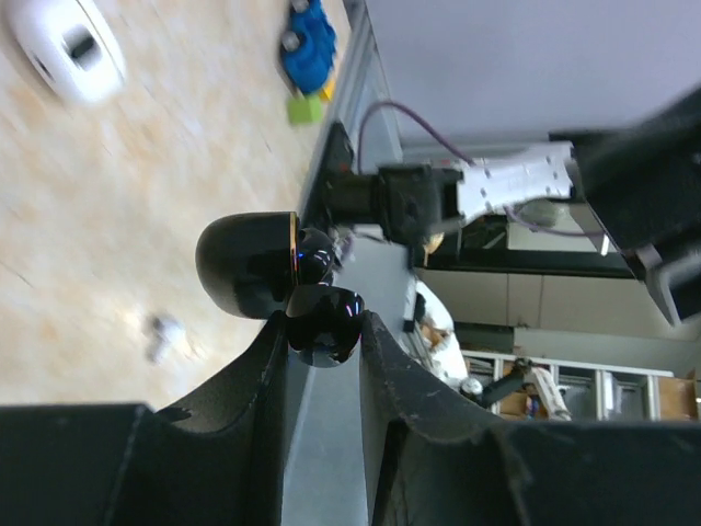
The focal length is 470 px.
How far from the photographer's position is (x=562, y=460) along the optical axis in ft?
0.108

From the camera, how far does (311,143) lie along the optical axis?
53.1 centimetres

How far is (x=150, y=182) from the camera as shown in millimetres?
299

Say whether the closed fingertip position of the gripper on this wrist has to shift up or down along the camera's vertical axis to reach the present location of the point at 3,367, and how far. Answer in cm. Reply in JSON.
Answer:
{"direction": "down", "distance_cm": 3.0}

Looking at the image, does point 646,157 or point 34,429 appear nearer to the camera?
point 34,429

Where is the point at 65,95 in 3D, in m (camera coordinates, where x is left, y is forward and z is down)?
(0.142, 0.227, -0.083)

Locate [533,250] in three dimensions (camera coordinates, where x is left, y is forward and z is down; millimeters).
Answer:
(-1604, 4231, -111)

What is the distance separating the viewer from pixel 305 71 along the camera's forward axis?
45.5cm

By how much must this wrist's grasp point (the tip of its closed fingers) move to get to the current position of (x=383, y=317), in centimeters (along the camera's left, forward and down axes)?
(-6.5, 68.1, 7.5)

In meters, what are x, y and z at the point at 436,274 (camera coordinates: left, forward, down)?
(-0.808, 4.535, 0.109)

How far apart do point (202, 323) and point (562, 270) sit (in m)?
4.280

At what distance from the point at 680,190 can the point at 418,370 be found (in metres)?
0.232

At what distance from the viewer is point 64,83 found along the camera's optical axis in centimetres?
22.0

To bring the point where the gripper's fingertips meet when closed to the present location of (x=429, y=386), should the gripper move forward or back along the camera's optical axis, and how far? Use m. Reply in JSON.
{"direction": "back", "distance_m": 0.056}

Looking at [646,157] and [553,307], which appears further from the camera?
[553,307]

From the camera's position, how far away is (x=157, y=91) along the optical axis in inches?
11.84

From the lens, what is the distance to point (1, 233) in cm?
20.9

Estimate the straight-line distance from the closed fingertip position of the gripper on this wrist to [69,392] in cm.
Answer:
18.3

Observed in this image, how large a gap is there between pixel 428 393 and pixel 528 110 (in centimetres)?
79.3

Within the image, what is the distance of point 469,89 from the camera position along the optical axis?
77.1cm

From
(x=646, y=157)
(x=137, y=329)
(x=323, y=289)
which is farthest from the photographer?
(x=137, y=329)

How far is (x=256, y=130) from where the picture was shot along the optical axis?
421mm

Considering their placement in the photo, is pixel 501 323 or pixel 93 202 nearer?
pixel 93 202

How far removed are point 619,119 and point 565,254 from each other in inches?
145.08

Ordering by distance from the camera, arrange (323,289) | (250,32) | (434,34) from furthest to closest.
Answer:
(434,34) > (250,32) > (323,289)

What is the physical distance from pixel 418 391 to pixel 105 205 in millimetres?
241

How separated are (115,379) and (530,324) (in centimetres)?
442.0
